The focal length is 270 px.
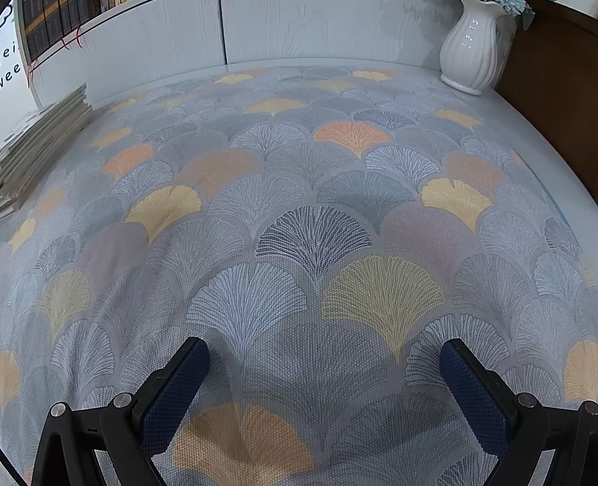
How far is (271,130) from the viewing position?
243mm

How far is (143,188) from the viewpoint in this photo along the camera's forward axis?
0.699ft

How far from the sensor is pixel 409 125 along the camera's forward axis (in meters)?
0.254

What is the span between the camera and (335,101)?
0.282 meters

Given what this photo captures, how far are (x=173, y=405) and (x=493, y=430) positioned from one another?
0.113 m

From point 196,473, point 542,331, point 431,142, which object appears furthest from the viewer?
point 431,142

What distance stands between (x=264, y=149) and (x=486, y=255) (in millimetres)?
195

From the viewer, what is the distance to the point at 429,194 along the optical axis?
7.56 inches

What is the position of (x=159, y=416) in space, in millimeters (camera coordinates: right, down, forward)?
(-49, 57, 70)

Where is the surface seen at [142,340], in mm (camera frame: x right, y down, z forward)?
(-90, 53, 130)

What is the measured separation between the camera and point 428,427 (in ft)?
0.314

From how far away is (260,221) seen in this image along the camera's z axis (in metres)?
0.181

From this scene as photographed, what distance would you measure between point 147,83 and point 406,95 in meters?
0.489

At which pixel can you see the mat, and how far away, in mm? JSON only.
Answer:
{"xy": [320, 216], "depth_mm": 181}

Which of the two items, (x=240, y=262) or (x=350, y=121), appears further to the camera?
(x=350, y=121)

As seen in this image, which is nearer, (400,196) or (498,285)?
(498,285)

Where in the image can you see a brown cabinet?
(585,126)

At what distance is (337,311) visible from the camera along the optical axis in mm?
138

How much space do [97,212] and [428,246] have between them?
27.4 cm
